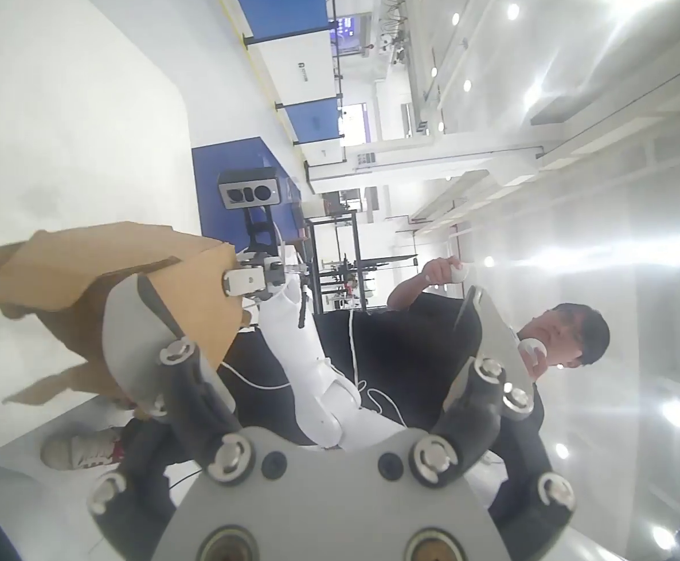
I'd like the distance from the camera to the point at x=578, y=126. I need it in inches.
That's 176.5 in.
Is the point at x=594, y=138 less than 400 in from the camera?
Yes
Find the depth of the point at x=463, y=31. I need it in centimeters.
Around 447.4 cm.
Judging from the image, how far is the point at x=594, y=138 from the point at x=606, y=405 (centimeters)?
Somewhere around 417.4 cm.
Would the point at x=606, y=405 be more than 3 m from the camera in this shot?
Yes
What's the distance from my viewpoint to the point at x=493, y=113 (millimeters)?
The camera is 5221 mm from the point at x=493, y=113.
